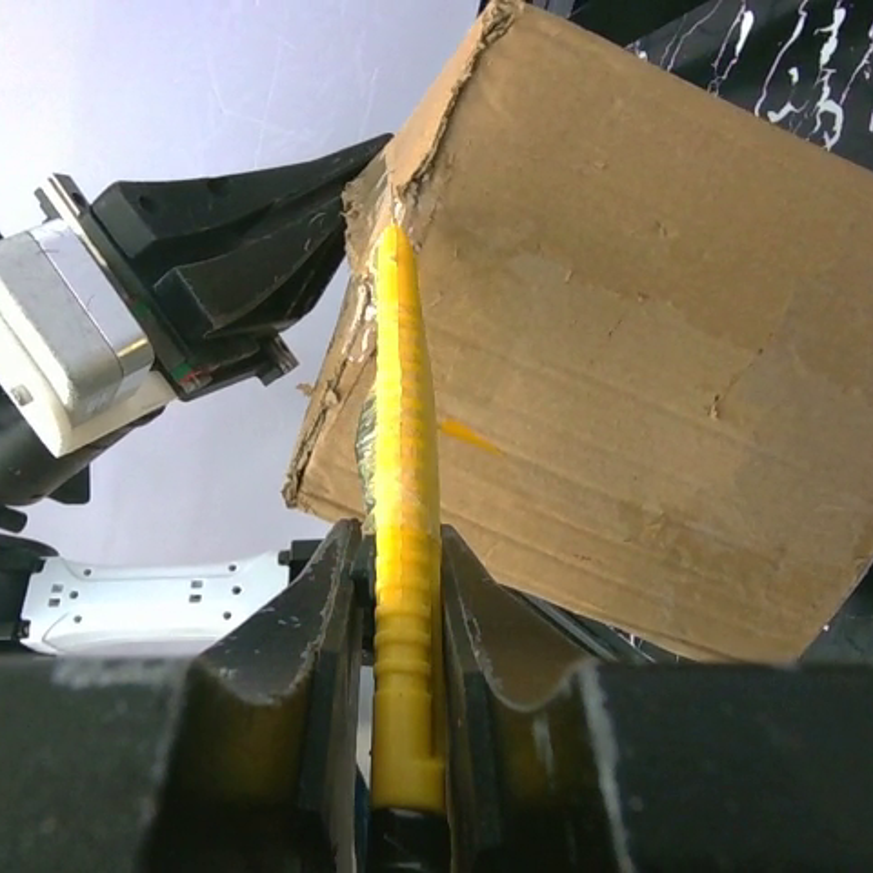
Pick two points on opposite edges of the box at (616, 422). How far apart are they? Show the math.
True size ~ 14.2 cm
Endpoints: (549, 597), (738, 109)
Size in the image = sqrt((738 - 549)**2 + (597 - 109)**2) = 523 px
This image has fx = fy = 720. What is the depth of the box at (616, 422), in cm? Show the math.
Distance = focal length * true size / size in the image = 720 * 14.2 / 523 = 19.5 cm
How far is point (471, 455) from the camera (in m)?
0.21
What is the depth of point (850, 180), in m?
0.18
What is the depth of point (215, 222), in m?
0.23
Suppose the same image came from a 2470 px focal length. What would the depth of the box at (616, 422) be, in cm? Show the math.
Distance = focal length * true size / size in the image = 2470 * 14.2 / 523 = 67.1 cm
